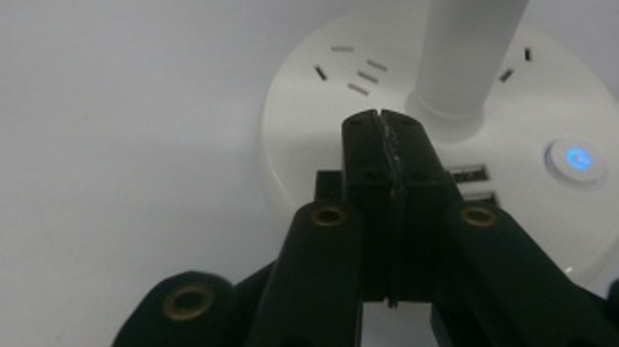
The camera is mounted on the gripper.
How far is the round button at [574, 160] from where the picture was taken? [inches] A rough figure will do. 5
